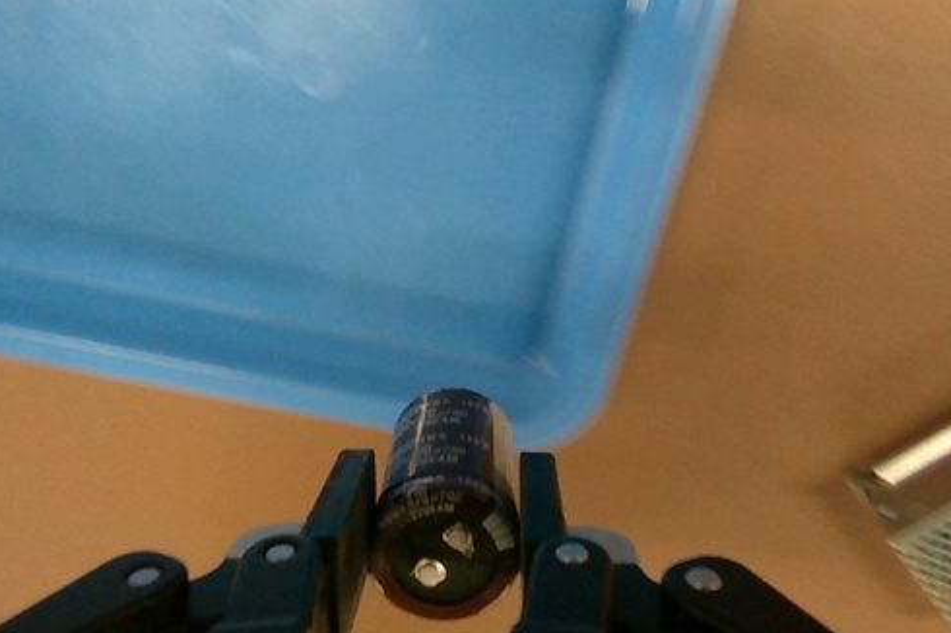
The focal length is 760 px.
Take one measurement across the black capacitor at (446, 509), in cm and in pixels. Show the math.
Real size ≈ 5.0 cm
Endpoints: (443, 616), (450, 389)
Apparent size = sqrt((450 - 443)^2 + (616 - 389)^2) = 227 px
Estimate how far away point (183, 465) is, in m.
0.35
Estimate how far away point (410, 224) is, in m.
0.31
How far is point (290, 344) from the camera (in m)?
0.32
